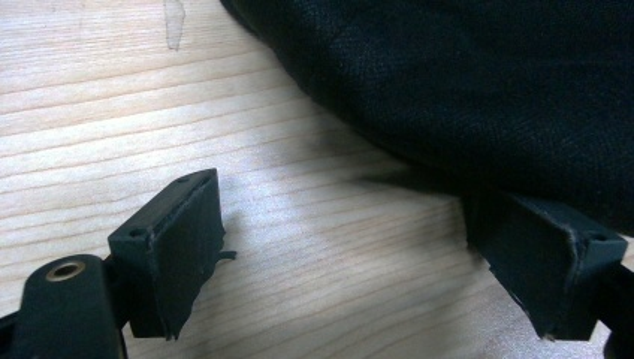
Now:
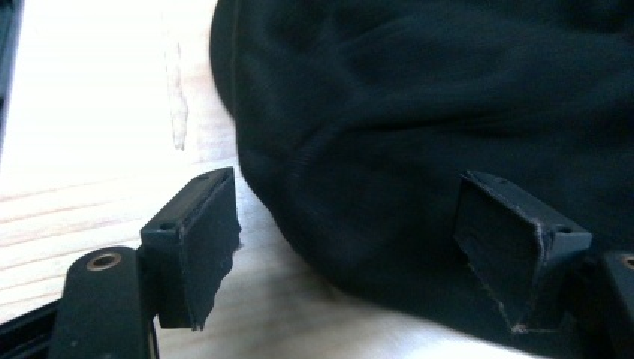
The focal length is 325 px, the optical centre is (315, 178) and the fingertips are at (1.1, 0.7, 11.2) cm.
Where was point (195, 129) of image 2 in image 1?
[191, 31]
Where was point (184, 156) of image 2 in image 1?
[178, 56]
